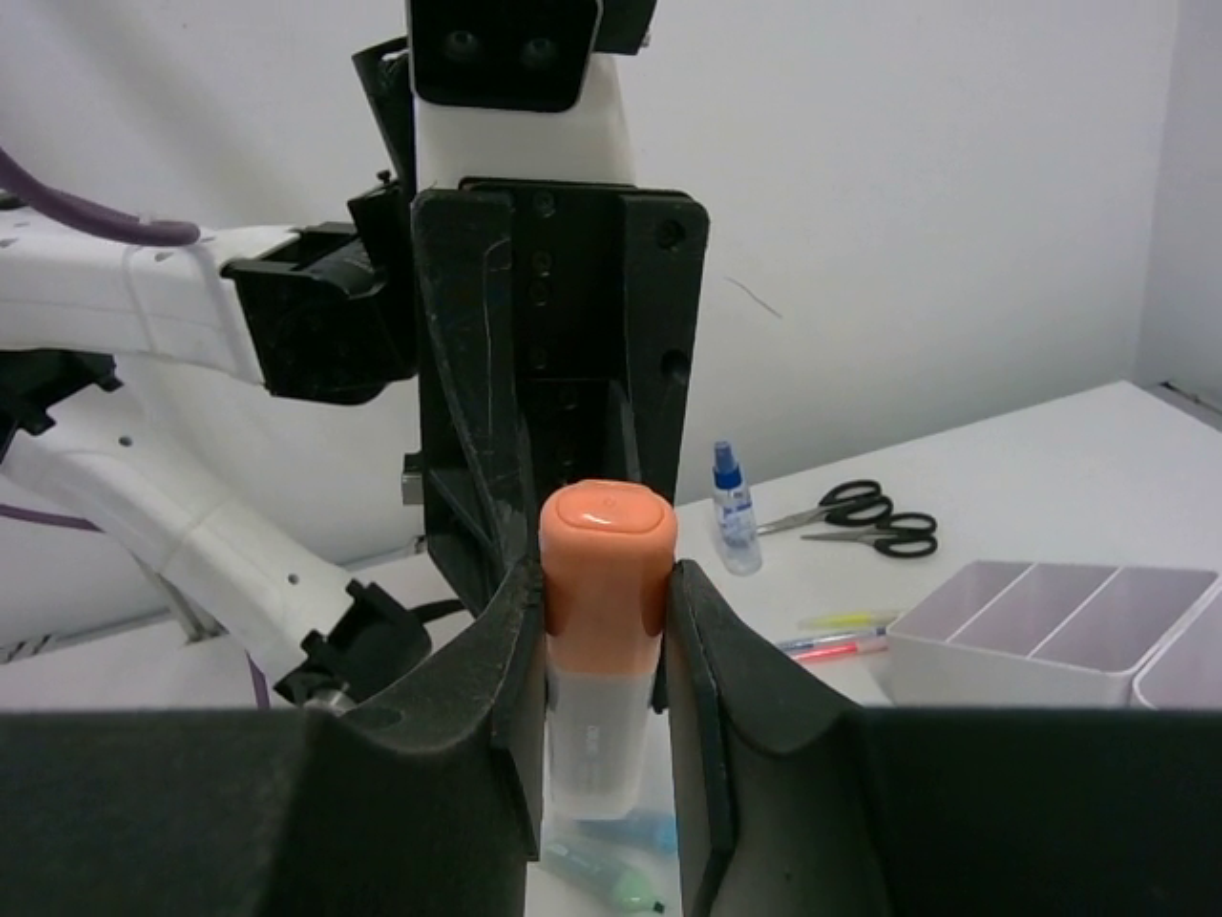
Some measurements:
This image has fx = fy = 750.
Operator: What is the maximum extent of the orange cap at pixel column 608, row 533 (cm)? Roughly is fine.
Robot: It measures roughly 4 cm.
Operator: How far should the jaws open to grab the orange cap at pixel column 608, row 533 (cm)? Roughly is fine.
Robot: Around 2 cm, I'd say.
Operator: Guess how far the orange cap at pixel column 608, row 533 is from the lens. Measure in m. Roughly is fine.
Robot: 0.13 m.
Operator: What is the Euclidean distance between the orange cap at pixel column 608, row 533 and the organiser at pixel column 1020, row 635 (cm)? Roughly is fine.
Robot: Around 42 cm.
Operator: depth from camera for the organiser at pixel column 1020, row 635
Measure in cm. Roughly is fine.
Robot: Its depth is about 45 cm.
